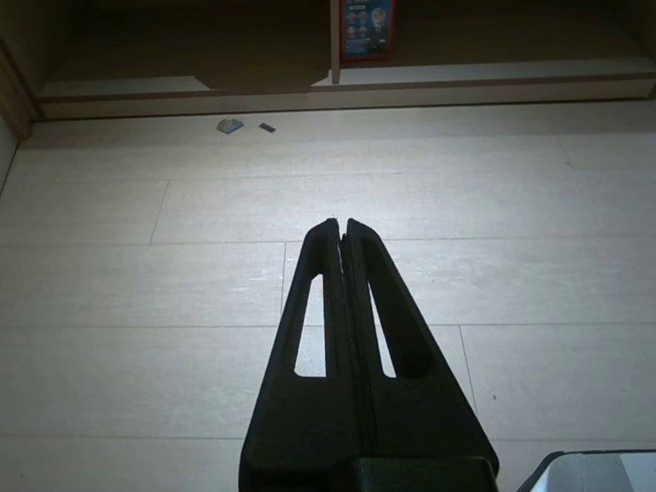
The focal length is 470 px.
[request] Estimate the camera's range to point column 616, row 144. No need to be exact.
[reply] 1.1 m
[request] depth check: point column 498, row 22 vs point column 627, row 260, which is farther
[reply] point column 498, row 22
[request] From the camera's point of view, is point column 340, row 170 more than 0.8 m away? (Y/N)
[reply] Y
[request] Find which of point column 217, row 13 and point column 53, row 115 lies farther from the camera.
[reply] point column 217, row 13
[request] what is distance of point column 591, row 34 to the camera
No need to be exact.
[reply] 1.3 m
